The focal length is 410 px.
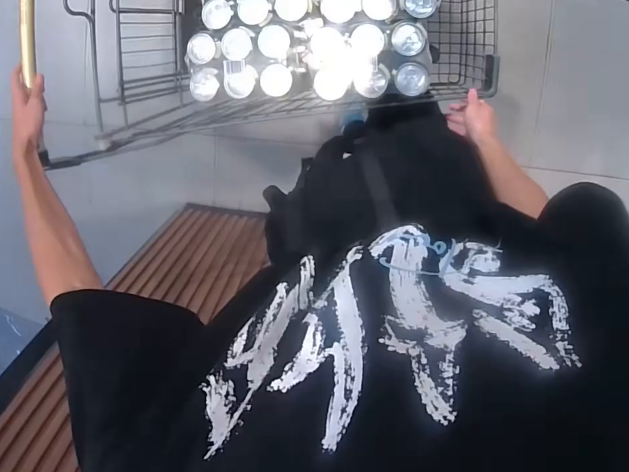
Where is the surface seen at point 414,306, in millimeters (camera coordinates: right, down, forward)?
(81, 59, 324)

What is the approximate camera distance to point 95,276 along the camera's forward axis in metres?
0.421

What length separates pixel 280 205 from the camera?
0.600 m

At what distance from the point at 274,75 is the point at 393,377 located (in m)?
0.530

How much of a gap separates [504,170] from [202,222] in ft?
3.360

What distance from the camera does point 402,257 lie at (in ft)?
1.214

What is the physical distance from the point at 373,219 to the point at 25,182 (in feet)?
1.450

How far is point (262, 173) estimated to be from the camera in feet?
4.583

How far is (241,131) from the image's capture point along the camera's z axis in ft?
4.207

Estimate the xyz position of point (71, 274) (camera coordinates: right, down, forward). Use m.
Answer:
(-0.269, 0.052, 0.397)

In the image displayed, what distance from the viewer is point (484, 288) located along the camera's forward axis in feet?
1.118

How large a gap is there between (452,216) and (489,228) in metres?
0.047

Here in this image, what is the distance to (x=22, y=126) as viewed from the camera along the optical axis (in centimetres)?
44.4

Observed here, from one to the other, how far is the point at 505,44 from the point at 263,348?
1.309 meters

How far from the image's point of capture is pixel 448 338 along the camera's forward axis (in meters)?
0.290

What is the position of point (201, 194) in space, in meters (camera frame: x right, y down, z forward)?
(-0.419, -0.147, 1.471)

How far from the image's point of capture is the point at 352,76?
2.004 feet
